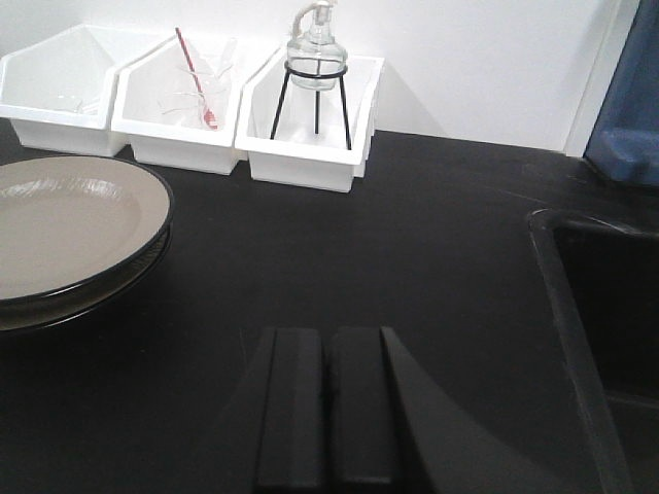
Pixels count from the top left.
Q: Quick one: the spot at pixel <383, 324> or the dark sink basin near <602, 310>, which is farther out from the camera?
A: the dark sink basin near <602, 310>
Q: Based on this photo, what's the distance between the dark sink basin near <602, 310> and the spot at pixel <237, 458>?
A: roughly 703 mm
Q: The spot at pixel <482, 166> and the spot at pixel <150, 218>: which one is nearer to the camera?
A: the spot at pixel <150, 218>
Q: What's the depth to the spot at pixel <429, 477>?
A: roughly 67 mm
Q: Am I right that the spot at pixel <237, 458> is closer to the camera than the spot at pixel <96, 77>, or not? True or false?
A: true
